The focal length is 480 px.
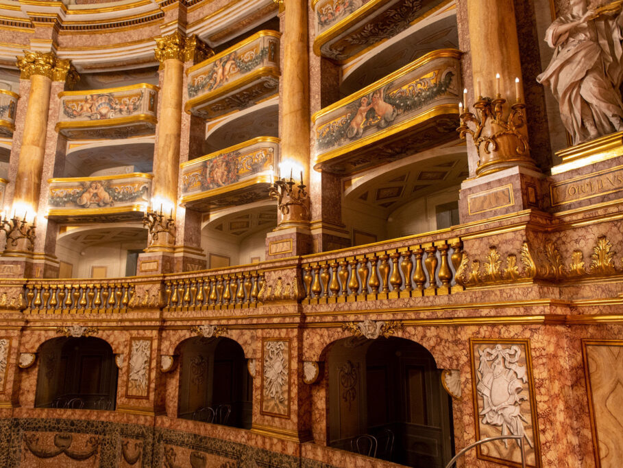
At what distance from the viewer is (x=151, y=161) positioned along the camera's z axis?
1600 cm

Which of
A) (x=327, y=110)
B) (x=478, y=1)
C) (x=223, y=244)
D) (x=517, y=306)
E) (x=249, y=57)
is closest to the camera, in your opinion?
(x=517, y=306)

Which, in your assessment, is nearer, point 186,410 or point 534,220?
point 534,220

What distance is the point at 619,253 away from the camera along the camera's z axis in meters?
4.83

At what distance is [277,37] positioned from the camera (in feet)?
36.5

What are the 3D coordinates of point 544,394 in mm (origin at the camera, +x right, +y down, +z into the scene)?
(2335, 1612, 4887)

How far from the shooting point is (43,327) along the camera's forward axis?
11.0m

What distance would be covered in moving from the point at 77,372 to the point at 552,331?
42.0ft

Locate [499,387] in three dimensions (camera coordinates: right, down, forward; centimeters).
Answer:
(203, 166, 526)

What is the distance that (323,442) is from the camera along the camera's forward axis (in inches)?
287

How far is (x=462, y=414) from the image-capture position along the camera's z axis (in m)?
5.62

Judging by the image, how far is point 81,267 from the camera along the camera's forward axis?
49.8 feet

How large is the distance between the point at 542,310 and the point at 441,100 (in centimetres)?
373

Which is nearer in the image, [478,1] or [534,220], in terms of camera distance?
[534,220]

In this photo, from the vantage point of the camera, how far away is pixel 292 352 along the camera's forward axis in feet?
25.5

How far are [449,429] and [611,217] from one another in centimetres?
548

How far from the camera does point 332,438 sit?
24.6ft

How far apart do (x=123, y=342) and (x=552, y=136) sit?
9.07m

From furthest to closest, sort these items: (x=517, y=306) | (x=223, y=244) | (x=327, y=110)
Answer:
(x=223, y=244) > (x=327, y=110) > (x=517, y=306)

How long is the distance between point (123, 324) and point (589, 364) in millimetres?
8869

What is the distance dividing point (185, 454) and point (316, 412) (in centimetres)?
309

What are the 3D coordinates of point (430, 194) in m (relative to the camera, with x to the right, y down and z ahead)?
(2.59, -0.86, 10.60)

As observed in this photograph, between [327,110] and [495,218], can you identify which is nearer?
[495,218]
